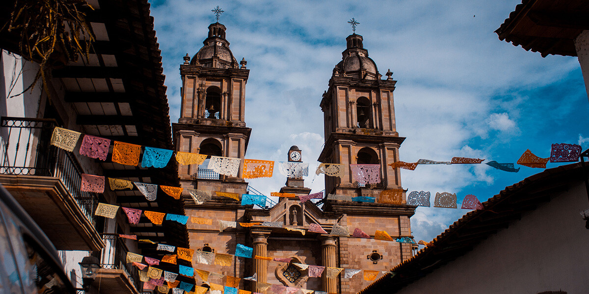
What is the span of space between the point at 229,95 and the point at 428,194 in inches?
789

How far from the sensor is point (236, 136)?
29719 millimetres

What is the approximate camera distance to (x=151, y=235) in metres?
18.2

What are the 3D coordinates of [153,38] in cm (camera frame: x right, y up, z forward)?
(-244, 189, 906)

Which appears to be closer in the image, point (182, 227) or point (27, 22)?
point (27, 22)

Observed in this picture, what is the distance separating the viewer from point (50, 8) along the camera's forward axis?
628 centimetres

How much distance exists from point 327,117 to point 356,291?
42.8 feet

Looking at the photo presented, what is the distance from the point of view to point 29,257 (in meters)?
1.94

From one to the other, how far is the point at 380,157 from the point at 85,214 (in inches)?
859

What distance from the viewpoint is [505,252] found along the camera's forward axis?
1003 centimetres

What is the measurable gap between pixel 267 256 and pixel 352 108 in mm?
10739

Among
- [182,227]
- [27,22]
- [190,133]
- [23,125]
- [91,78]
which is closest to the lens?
[27,22]

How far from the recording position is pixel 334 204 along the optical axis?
28547 mm

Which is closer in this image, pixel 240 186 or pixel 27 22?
pixel 27 22

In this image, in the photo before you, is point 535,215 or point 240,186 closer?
point 535,215

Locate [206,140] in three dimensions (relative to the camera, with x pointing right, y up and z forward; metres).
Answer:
(-5.00, 0.35, 29.83)

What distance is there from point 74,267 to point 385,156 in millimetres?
22005

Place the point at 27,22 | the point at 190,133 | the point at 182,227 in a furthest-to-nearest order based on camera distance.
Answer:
the point at 190,133 > the point at 182,227 > the point at 27,22

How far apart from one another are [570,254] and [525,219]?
1.42 meters

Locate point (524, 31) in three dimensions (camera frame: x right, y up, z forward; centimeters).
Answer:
(372, 187, 843)

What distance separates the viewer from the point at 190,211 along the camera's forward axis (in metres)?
27.0

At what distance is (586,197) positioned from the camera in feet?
25.8

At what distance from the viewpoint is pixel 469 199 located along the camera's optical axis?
1082cm
